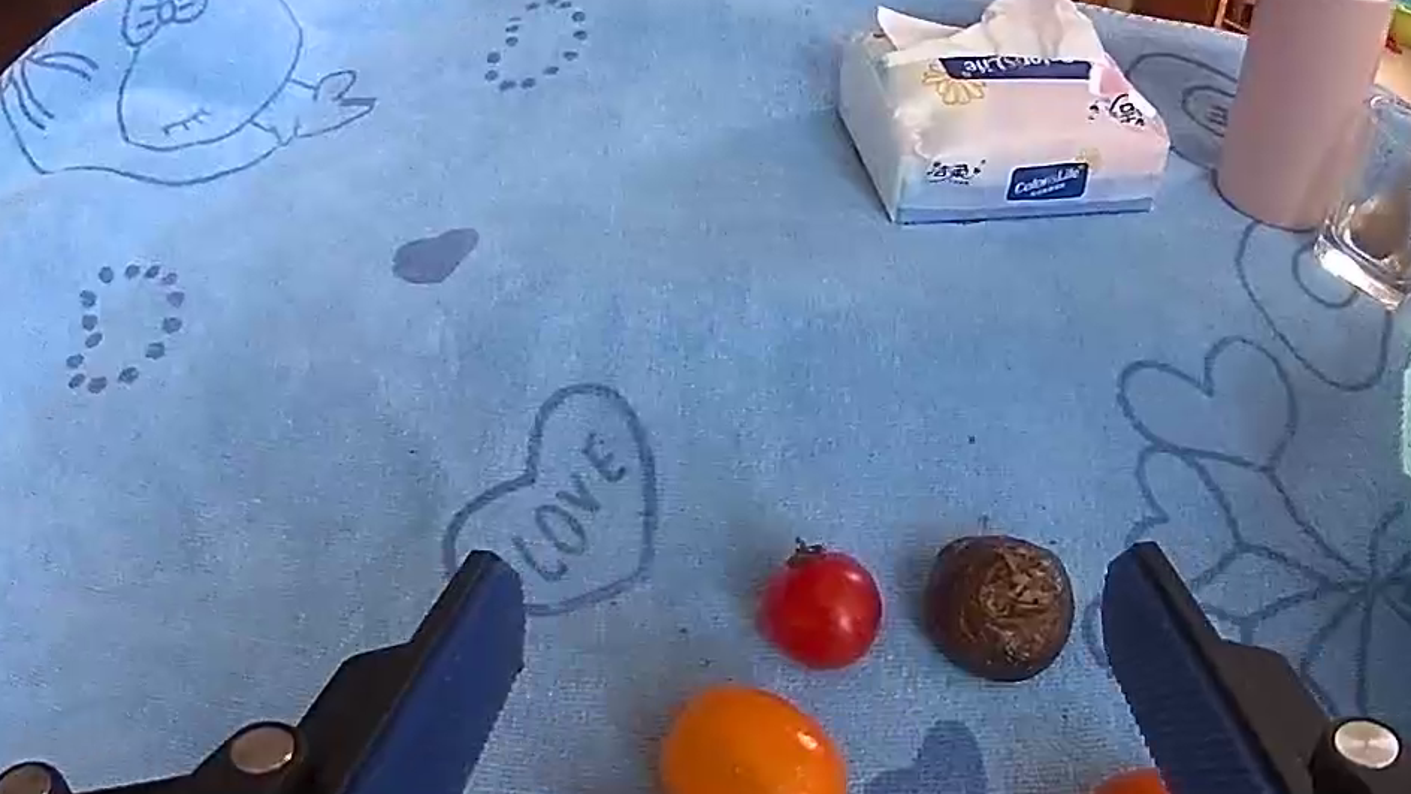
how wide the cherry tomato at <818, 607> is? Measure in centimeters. From the image, the width of the cherry tomato at <818, 607> is estimated at 3 cm.
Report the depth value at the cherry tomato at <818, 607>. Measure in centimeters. The estimated depth of the cherry tomato at <818, 607> from the camera is 21 cm.
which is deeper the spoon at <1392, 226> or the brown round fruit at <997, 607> Looking at the spoon at <1392, 226> and the brown round fruit at <997, 607>, the one further back is the spoon.
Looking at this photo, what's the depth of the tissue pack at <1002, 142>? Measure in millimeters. The distance from the camera to the tissue pack at <1002, 142> is 353 mm.
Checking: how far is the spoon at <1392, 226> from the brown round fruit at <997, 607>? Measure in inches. The distance from the spoon at <1392, 226> to the brown round fruit at <997, 607> is 11 in.
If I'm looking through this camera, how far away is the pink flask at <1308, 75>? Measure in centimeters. Measured from the camera, the pink flask at <1308, 75> is 35 cm away.
